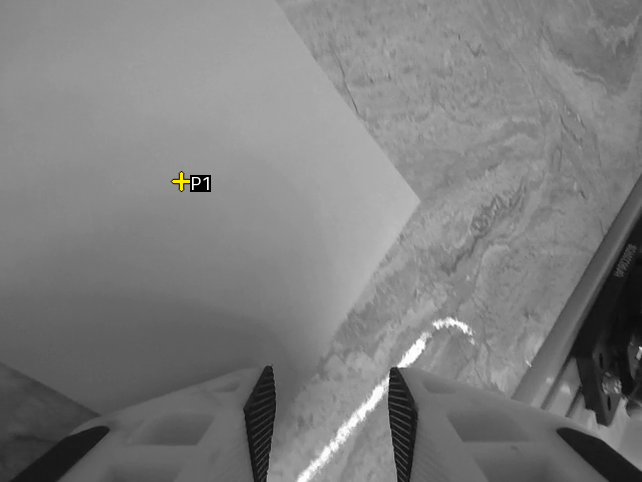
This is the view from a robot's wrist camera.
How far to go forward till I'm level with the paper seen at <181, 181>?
Around 1.2 cm to go.

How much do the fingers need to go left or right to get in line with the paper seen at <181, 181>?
I'd say 3.2 cm left.

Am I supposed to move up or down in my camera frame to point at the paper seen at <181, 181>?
Camera frame says up.

